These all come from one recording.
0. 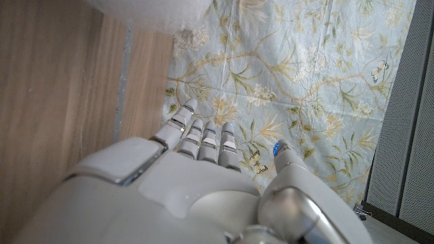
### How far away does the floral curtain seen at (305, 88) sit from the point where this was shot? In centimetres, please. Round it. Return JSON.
{"estimate_cm": 53}

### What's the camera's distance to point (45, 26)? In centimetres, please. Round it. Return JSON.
{"estimate_cm": 11}

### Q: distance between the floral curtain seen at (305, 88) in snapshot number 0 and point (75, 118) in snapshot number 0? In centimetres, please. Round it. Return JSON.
{"estimate_cm": 60}

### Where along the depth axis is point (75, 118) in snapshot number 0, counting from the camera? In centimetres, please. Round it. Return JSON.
{"estimate_cm": 15}

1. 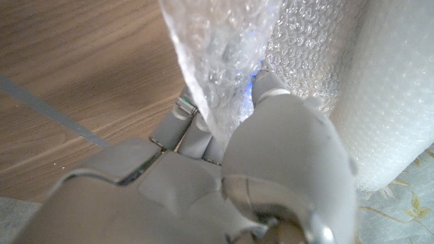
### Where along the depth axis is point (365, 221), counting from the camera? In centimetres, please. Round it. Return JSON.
{"estimate_cm": 38}

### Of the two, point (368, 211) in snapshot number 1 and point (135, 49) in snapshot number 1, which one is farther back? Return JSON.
{"estimate": "point (368, 211) in snapshot number 1"}

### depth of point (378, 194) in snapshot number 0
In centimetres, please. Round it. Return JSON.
{"estimate_cm": 109}

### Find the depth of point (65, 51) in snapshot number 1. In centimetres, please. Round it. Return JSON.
{"estimate_cm": 18}

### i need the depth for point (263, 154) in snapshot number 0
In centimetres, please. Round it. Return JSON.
{"estimate_cm": 55}

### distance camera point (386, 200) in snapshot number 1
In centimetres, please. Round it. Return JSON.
{"estimate_cm": 38}

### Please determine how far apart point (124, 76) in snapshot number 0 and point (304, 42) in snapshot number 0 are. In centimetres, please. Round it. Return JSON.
{"estimate_cm": 55}

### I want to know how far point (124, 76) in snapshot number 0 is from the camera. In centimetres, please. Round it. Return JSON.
{"estimate_cm": 22}

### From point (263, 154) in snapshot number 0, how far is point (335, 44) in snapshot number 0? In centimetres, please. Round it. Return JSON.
{"estimate_cm": 44}

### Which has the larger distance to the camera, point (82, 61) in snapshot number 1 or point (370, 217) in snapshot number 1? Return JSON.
{"estimate": "point (370, 217) in snapshot number 1"}

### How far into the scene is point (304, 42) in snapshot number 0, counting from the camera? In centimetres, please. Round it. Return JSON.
{"estimate_cm": 51}

